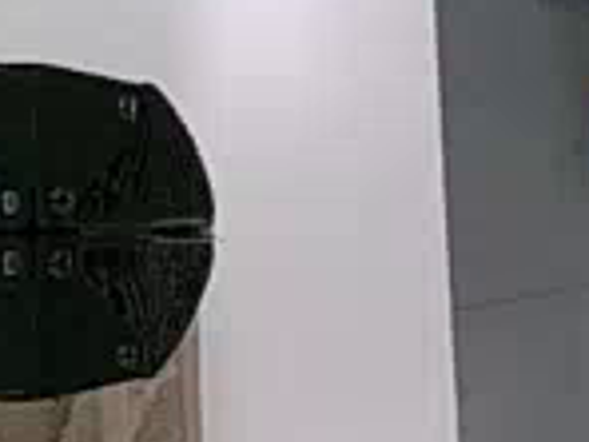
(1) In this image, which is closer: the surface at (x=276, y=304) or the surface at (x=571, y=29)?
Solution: The surface at (x=276, y=304).
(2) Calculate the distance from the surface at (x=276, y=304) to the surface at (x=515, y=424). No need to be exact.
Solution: Around 143 centimeters.
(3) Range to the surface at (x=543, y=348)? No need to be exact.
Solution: Around 175 centimeters.
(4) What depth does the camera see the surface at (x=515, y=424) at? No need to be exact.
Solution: Around 169 centimeters.
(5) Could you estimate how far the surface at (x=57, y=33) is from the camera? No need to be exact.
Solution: Around 34 centimeters.
